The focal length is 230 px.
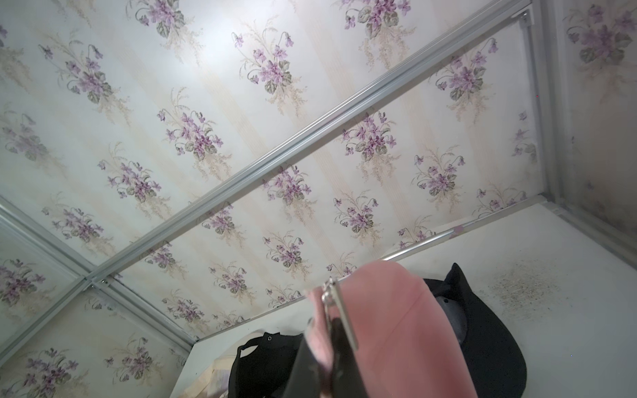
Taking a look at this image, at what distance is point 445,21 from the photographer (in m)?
0.409

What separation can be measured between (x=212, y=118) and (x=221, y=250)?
35.6 cm

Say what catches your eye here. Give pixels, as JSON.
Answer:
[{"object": "silver metal buckle", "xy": [336, 309]}]

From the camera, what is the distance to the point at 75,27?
441 millimetres

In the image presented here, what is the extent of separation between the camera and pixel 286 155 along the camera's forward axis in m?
0.493

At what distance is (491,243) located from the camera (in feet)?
1.642

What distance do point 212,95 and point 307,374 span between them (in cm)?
54.3

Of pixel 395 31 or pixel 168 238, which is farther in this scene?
pixel 168 238

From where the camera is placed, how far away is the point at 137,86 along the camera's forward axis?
487 mm

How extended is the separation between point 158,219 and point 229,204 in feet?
0.673

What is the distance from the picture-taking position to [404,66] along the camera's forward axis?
0.417m

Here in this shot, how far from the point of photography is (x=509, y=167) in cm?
52.8

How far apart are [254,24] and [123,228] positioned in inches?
24.00

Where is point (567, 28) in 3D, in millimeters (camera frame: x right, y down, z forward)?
(401, -256, 362)

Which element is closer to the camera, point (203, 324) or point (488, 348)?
point (488, 348)

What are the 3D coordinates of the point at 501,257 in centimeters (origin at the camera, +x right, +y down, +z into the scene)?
(37.7, 11.3, 46.7)

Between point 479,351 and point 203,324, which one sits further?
point 203,324

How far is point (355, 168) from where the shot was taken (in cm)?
55.9
